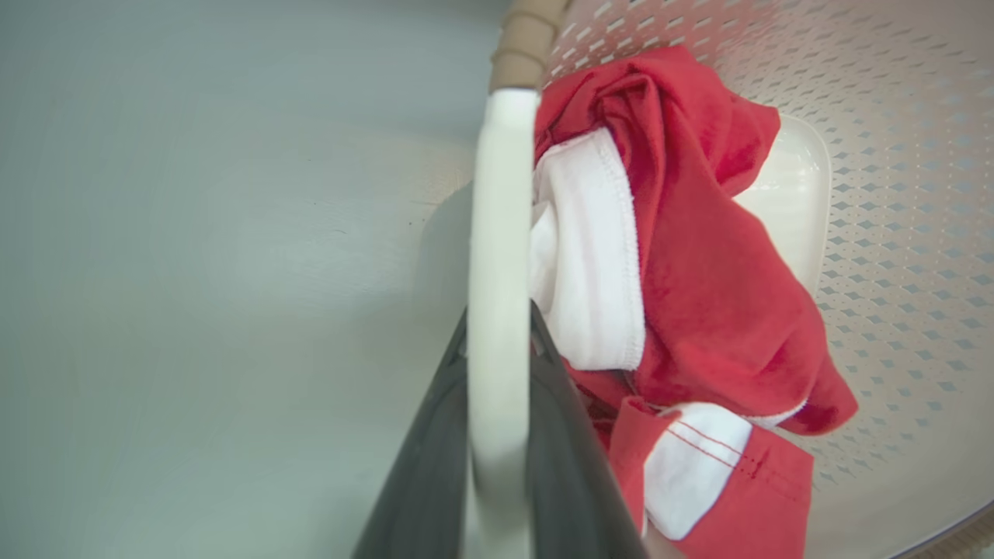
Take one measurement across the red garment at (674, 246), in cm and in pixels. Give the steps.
Actual span ≈ 13.2 cm
Edges: (624, 59), (717, 404)
Apparent span = sqrt((717 - 624)^2 + (404 - 59)^2) = 357 px
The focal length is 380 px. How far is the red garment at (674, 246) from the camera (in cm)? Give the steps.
Distance = focal length * actual span / apparent span = 380 * 13.2 / 357 = 14.1 cm
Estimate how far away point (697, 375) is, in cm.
13.4
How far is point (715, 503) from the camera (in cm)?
13.3
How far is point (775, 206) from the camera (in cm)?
26.7
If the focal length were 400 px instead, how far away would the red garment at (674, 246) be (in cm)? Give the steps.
Distance = focal length * actual span / apparent span = 400 * 13.2 / 357 = 14.8 cm
